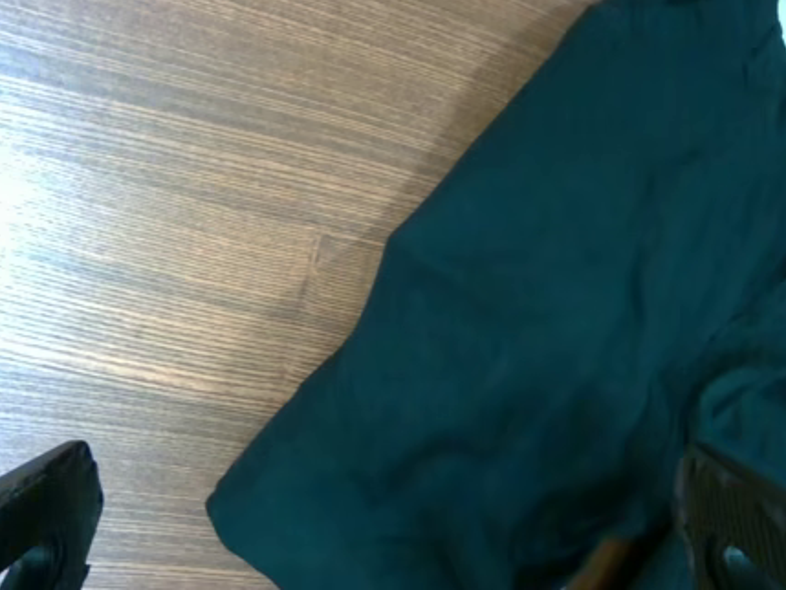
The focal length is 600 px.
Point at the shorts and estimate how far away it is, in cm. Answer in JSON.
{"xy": [631, 297], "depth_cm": 37.3}
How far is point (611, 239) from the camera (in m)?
0.369
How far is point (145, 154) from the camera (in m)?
0.304
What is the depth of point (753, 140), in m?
0.407
